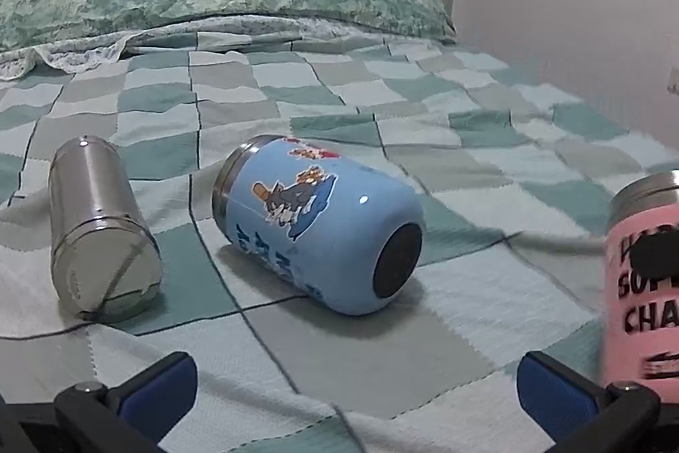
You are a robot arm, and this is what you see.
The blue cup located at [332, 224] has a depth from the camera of 25.7 cm.
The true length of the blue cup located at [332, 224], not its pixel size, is 13.0 cm.
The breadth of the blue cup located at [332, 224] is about 7.6 cm.
